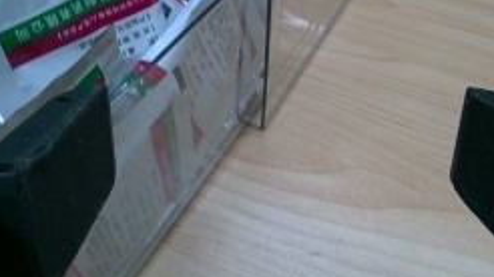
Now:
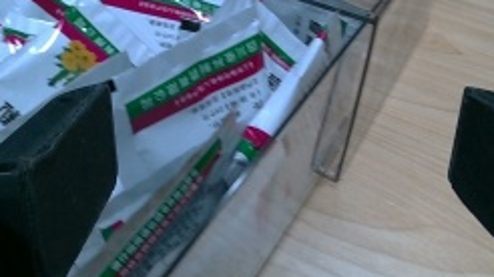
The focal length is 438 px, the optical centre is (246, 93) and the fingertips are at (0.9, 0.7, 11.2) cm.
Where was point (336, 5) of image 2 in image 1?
out of view
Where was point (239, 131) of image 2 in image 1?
[129, 65]
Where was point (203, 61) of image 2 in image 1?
out of view
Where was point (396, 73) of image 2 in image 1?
[328, 26]
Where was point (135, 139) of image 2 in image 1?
[15, 74]
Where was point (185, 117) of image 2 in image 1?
[72, 52]
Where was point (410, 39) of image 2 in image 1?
out of view
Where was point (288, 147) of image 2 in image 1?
[183, 81]
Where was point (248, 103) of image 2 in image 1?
[142, 39]
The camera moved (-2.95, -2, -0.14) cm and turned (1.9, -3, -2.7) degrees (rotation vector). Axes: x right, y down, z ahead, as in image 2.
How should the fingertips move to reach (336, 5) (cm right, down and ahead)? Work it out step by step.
In image 1: out of view, so can't triangulate
Depth ≈ 18.1 cm
Right of the camera = (x − centre x) × depth ÷ focal length = (336 − 246) × 18.1 ÷ 438 = 3.7 cm
Down from the camera = (y − centre y) × depth ÷ focal length = (5 − 93) × 18.1 ÷ 438 = -3.6 cm
Offset = (right, down, depth) − fingertips = (3.7, -3.6, 18.1) − (0.9, 0.7, 11.2) = (2.8, -4.3, 6.9) cm
If I closed now, would that point be between the fingertips? no
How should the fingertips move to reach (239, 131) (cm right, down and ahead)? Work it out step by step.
In image 1: (129, 65)
Lens distortion: small
Corrected for the turn = (129, 65) rotated by (-1.9, 3, 2.7) degrees = (155, 75)
Disparity in x = 155 − 239 = -84 px
Pixels from centre = 155 − 246 = -91 px
Depth = (focal length × move right − pixels from centre × move ahead) ÷ disparity = (438 × (-2.95) − (-91) × (-0.14)) ÷ (-84) = (-1292.1 − 12.74) ÷ (-84) = -1304.84 ÷ (-84) = 15.5 cm
Right of the camera = (x − centre x) × depth ÷ focal length = (239 − 246) × 15.5 ÷ 438 = -0.2 cm
Down from the camera = (y − centre y) × depth ÷ focal length = (131 − 93) × 15.5 ÷ 438 = 1.3 cm
Offset = (right, down, depth) − fingertips = (-0.2, 1.3, 15.5) − (0.9, 0.7, 11.2) = (-1.1, 0.6, 4.3) cm
If I closed now, would that point be between the fingertips? no
